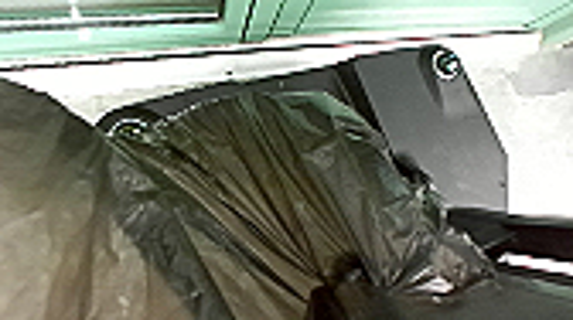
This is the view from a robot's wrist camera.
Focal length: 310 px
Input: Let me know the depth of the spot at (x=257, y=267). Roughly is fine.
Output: approx. 5 inches
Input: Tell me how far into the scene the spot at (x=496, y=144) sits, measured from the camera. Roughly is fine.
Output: approx. 24 inches
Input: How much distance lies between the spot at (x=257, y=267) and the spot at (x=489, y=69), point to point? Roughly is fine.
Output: approx. 47 inches
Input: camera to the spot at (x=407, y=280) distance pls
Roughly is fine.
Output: approx. 5 inches
